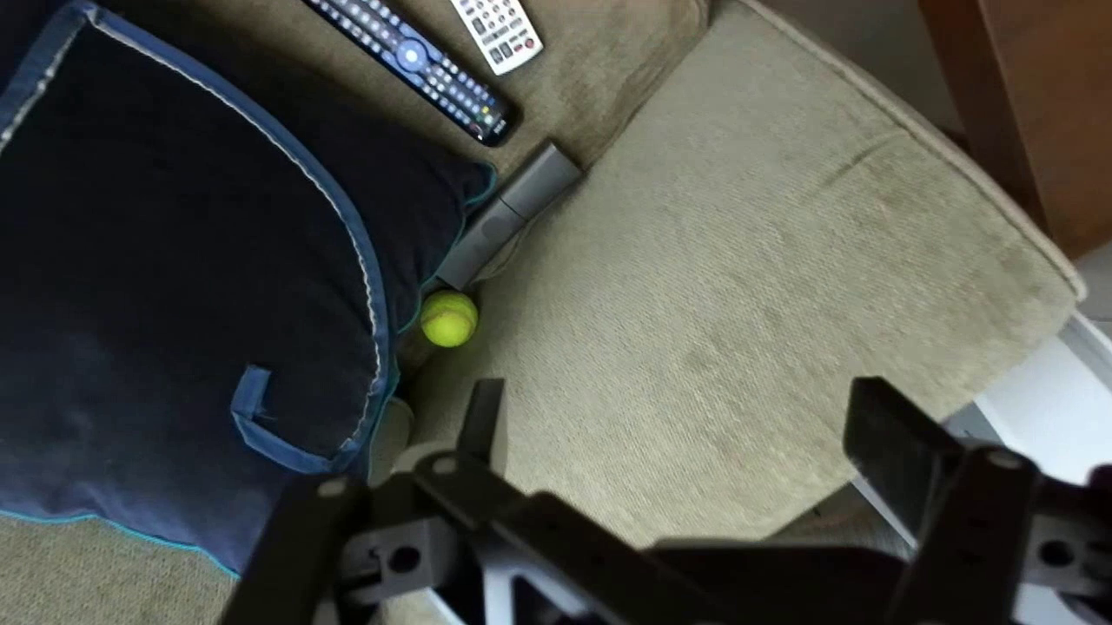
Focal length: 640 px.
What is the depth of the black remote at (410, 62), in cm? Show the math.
Physical span ≈ 4.1 cm
Edge pixels: (398, 77), (428, 41)
Span in the image = sqrt((428 - 398)^2 + (77 - 41)^2) = 47 px
Distance from the camera = focal length * physical span / span in the image = 640 * 4.1 / 47 = 55.8 cm
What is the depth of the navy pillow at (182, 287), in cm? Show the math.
Physical span ≈ 30.7 cm
Edge pixels: (91, 514), (256, 104)
Span in the image = sqrt((256 - 91)^2 + (514 - 104)^2) = 442 px
Distance from the camera = focal length * physical span / span in the image = 640 * 30.7 / 442 = 44.5 cm
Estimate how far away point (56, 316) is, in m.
0.390
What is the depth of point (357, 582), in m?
0.110
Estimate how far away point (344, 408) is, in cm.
48.8
